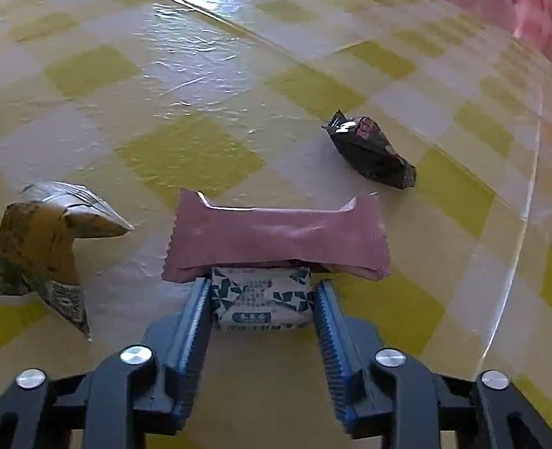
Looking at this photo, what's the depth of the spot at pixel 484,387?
about 6.5 cm
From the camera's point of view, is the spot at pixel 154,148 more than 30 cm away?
no
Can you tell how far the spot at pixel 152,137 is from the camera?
about 17.5 cm
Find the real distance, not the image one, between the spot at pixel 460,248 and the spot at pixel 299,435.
about 12.7 cm
